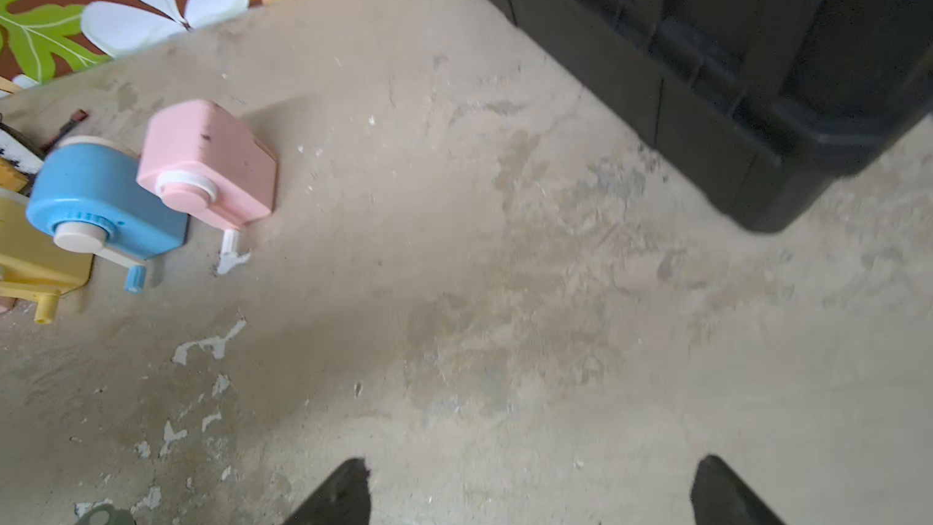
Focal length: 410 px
Prompt: What left/right and up/down correction puts the pink sharpener at (209, 168) dead ahead of the jaws (cm)?
Response: Go 23.3 cm to the left and 0.1 cm up.

Prompt: How far ahead of the fingertips, along the approach axis, is the pink sharpener at (209, 168) (cm)?
Response: Approximately 22.7 cm.

